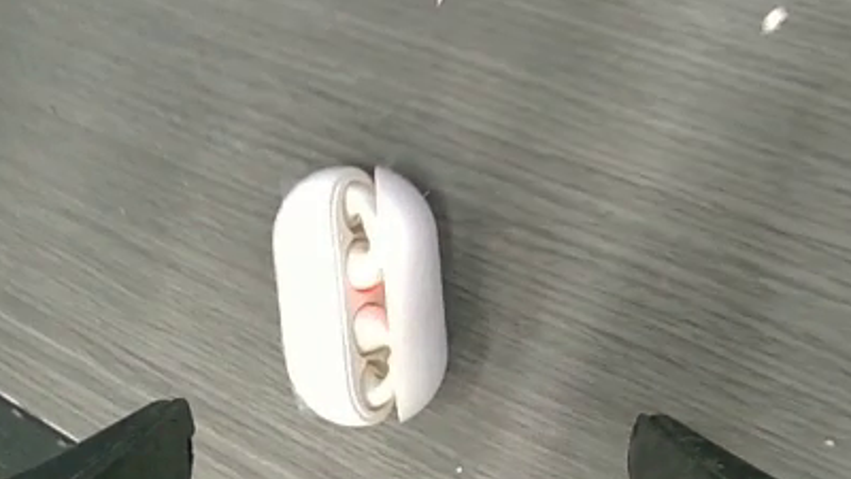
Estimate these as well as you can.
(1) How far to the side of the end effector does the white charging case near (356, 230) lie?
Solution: Left by 14 millimeters
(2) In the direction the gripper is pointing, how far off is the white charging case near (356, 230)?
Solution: About 71 millimeters
